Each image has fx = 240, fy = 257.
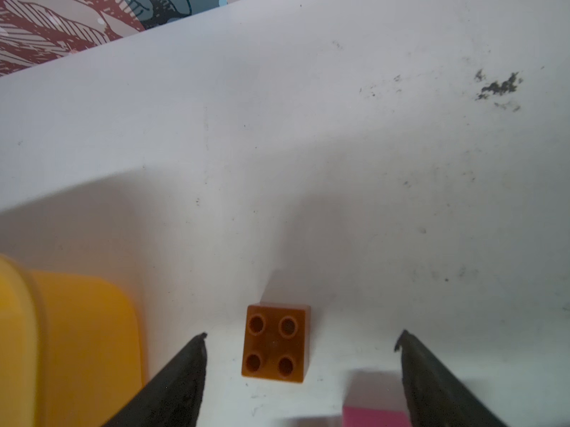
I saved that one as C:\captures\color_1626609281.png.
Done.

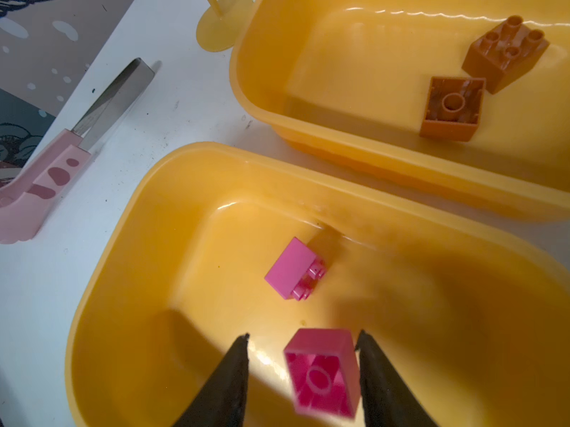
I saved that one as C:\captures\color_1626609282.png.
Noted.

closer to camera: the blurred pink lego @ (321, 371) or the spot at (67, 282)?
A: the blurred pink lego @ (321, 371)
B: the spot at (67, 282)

A

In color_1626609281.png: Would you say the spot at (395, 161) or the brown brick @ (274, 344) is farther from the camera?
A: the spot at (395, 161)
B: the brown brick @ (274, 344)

A

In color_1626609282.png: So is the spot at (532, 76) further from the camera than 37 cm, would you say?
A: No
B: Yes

A

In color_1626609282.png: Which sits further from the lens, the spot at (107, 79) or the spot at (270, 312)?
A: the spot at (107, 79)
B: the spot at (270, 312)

A

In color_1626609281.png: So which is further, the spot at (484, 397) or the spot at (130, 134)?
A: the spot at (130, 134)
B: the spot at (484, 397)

A

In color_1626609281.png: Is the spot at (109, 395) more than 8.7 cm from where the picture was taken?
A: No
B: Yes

B

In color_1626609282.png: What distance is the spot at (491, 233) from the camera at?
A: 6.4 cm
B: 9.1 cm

B

